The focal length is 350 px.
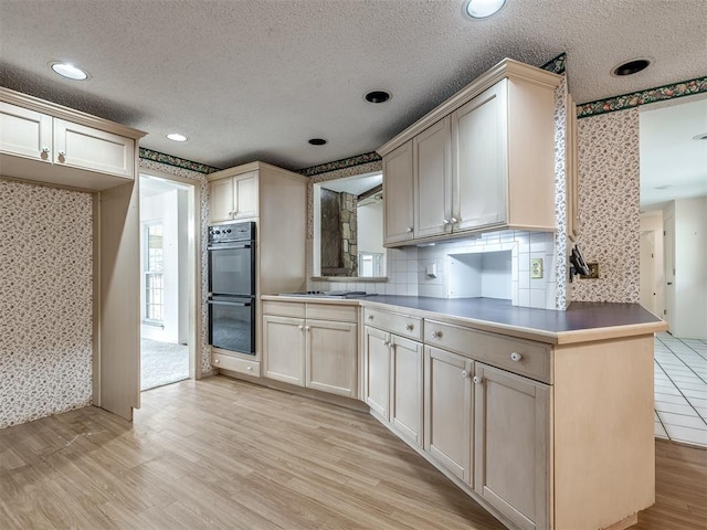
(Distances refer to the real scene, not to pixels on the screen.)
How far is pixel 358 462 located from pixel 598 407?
1.29 m

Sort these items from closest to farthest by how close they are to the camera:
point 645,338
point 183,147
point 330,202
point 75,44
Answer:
1. point 645,338
2. point 75,44
3. point 183,147
4. point 330,202

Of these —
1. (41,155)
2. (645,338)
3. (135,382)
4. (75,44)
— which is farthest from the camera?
(135,382)

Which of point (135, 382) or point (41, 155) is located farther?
point (135, 382)

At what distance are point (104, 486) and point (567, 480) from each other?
215 cm

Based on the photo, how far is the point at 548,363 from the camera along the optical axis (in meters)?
1.23

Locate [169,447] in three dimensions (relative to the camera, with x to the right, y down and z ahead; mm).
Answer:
(-1159, 1152, 2186)

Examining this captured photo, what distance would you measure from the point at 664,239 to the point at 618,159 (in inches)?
226

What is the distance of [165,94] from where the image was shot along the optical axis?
2.26 metres

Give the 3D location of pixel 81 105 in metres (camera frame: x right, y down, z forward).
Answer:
(-1.89, -1.11, 2.40)

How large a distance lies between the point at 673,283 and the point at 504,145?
6.27 metres

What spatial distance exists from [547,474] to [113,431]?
2.68 metres

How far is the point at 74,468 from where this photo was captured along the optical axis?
1951mm

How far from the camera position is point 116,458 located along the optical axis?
2045 mm

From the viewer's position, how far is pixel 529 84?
1.80 metres

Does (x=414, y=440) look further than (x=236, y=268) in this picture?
No

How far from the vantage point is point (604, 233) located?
89.8 inches

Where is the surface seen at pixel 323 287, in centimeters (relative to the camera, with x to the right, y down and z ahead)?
(-33, 24, 373)

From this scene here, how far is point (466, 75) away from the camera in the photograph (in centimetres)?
203

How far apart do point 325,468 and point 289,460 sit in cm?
23

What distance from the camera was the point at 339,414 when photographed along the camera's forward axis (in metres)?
2.71

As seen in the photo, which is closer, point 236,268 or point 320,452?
point 320,452

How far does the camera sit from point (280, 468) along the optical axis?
1951 mm
